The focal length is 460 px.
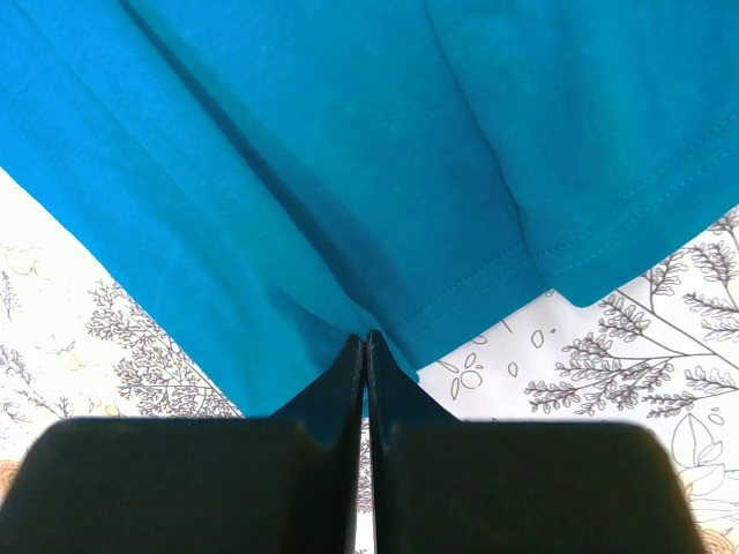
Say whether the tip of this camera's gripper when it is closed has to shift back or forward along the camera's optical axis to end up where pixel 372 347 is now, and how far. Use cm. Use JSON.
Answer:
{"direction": "back", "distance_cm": 2.5}

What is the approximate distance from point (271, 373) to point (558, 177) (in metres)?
0.125

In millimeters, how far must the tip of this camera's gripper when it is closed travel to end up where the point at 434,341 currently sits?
28

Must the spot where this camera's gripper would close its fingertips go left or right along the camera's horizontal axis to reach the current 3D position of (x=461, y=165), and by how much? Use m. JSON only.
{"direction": "right", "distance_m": 0.029}

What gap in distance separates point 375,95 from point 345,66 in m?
0.012

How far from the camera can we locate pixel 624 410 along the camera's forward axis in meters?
0.166

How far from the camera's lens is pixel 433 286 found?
15.5 cm

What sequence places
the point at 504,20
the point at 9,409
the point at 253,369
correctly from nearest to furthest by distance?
1. the point at 504,20
2. the point at 253,369
3. the point at 9,409

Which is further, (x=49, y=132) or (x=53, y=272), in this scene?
(x=53, y=272)

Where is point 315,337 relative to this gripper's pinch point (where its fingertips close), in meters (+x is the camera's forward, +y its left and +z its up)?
(0.021, 0.019, -0.002)

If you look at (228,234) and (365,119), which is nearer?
(365,119)

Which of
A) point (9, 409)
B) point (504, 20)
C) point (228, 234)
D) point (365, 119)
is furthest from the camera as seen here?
point (9, 409)

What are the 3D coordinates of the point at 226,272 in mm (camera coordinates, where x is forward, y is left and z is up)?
(167, 53, 3)

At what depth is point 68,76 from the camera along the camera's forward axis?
5.85 inches

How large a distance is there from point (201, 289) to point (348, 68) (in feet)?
0.312

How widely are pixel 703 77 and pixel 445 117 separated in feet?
0.216

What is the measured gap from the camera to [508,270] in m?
0.148

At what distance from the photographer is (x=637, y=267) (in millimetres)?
133

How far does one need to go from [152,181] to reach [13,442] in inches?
6.91

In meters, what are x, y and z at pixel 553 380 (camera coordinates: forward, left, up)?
(0.166, -0.067, -0.036)

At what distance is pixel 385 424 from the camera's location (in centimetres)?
7.4

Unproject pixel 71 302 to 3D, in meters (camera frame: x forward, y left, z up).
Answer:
(0.188, 0.125, -0.009)

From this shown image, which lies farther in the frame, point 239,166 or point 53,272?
point 53,272

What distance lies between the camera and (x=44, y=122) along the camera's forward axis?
155 mm

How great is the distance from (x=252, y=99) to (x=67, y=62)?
0.063 m

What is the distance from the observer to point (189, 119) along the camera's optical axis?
14.3 cm

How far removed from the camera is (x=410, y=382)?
0.098 m
